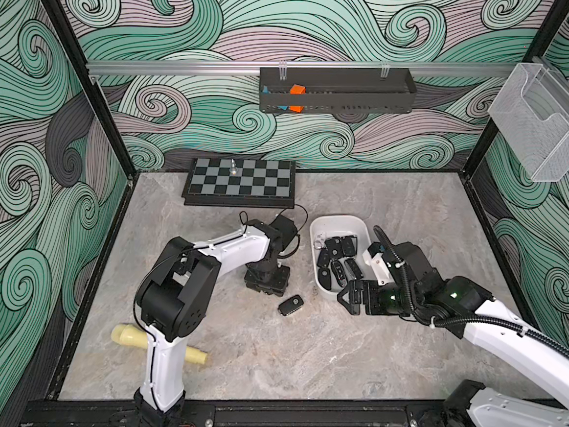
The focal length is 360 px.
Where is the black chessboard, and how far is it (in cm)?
(210, 182), 116.8 cm
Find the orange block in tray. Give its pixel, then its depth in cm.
(295, 89), 88.0 cm
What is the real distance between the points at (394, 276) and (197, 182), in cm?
73.5
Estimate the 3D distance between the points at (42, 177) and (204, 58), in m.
0.499
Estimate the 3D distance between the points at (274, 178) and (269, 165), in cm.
7.1
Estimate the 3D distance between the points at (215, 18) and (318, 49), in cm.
27.7
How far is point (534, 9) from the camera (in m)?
0.865
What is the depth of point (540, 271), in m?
0.938
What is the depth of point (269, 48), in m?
0.948
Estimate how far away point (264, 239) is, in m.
0.696
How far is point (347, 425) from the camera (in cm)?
76.5
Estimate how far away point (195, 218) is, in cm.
111.2
